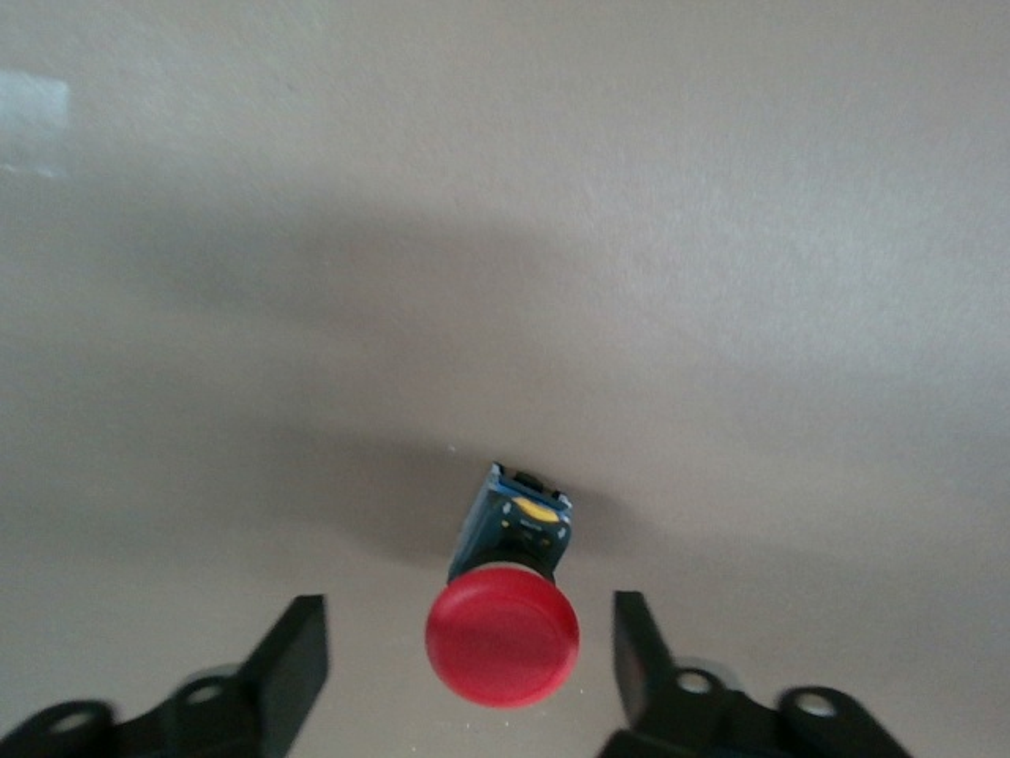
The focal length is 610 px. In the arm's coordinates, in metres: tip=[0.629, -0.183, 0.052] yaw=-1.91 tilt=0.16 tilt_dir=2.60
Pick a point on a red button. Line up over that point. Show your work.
Red button: pixel (502, 640)
Going straight down, the gripper lands at: (471, 617)
Gap right in the picture ≈ 0.009 m
Gap up in the picture ≈ 0.004 m
Picture right, in the arm's axes = (cos(yaw), sin(yaw)) = (cos(-1.91), sin(-1.91)) = (-0.333, -0.943)
Picture up, in the arm's axes = (-sin(yaw), cos(yaw)) = (0.943, -0.333)
Move = gap right × picture right + gap up × picture up = 0.009 × (-0.333, -0.943) + 0.004 × (0.943, -0.333) = (0.001, -0.010) m
Target = tip + move = (0.629, -0.183) + (0.001, -0.010) = (0.630, -0.193) m
Distance to move = √(0.001² + (-0.010)²) = 0.010 m
Lined up to begin with (within 0.02 m)? 0.010 < 0.02, so yes
